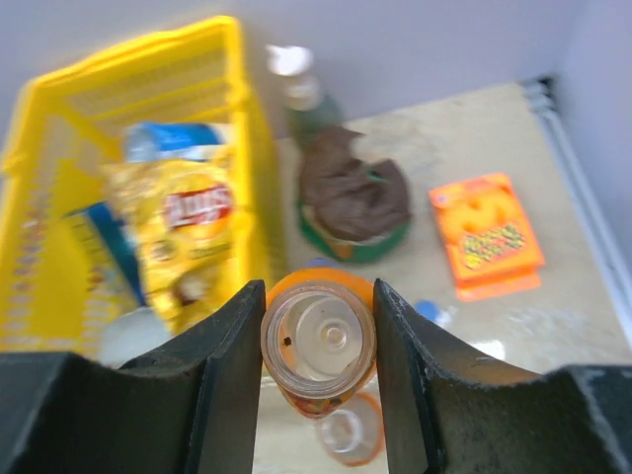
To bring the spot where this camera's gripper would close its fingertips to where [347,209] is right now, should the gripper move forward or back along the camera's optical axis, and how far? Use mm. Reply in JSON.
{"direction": "forward", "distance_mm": 321}

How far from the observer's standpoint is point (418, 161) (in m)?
0.618

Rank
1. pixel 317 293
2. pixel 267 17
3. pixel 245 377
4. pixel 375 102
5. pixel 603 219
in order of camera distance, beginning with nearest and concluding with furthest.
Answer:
pixel 245 377 < pixel 317 293 < pixel 267 17 < pixel 603 219 < pixel 375 102

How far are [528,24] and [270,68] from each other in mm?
373

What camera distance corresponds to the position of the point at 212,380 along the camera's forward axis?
7.3 cm

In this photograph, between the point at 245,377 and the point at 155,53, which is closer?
the point at 245,377

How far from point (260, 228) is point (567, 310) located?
395mm

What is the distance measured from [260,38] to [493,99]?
38.0cm

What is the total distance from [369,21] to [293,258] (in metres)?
0.350

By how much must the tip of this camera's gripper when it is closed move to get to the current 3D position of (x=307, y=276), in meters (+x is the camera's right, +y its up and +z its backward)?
(-0.004, 0.006, 0.008)

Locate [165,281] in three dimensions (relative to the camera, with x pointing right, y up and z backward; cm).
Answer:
(-17.4, -4.3, -42.5)

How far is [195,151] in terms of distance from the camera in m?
0.501

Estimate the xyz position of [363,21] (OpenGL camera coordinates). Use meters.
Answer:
(0.054, 0.298, -0.517)

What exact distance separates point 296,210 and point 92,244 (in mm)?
286

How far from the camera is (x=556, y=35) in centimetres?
56.1

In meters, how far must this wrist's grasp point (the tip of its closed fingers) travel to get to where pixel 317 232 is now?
0.381

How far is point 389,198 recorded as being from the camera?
474 millimetres

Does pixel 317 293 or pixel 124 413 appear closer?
pixel 124 413

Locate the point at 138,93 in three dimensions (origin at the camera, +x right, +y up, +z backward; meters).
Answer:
(-0.273, 0.221, -0.568)

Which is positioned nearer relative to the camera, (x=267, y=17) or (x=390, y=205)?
(x=390, y=205)

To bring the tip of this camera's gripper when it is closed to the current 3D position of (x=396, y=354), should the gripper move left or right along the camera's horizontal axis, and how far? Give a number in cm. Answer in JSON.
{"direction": "right", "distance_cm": 2.0}

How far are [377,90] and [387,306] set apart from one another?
1.907 feet

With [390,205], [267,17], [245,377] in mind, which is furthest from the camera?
[267,17]

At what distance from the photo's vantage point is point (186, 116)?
61.9 cm

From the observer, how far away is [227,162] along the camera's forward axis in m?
0.475

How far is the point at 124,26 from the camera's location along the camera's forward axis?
49.3 cm

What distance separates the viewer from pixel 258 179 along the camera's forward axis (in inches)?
18.26
